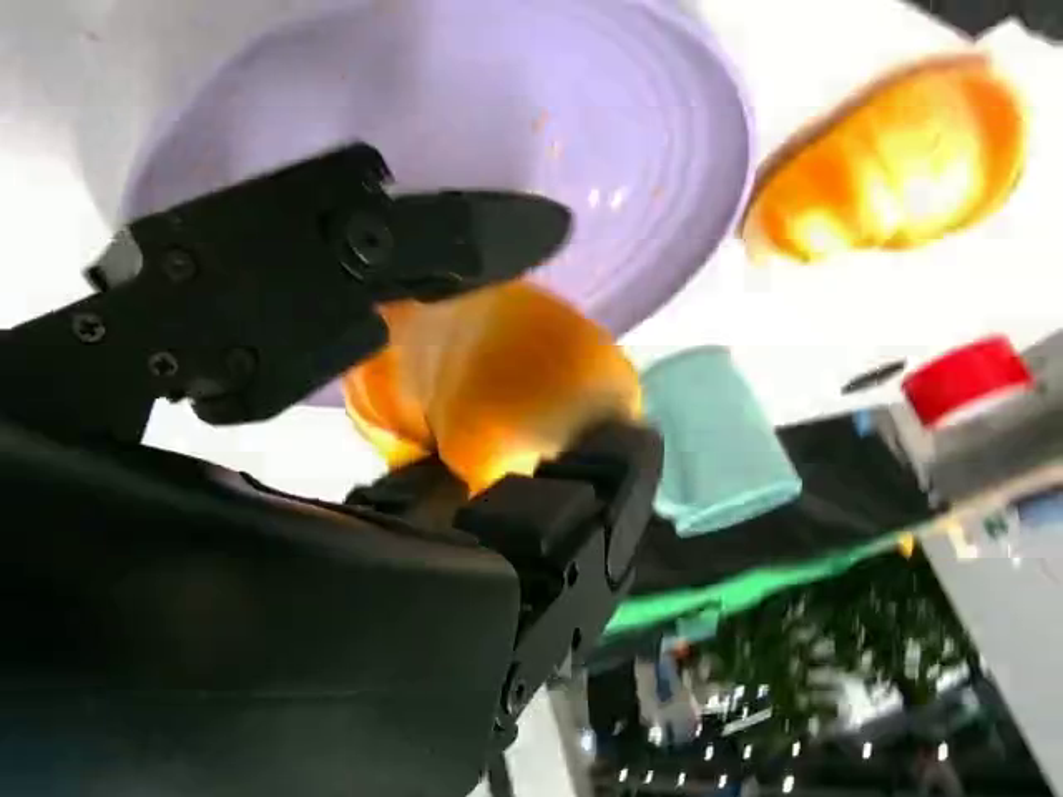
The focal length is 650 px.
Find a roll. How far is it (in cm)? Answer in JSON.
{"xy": [891, 158], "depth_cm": 22.3}
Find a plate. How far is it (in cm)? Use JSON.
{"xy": [499, 117], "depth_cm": 18.7}
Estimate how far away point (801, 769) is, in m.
4.07
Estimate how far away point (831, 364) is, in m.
0.50
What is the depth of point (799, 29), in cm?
19.7
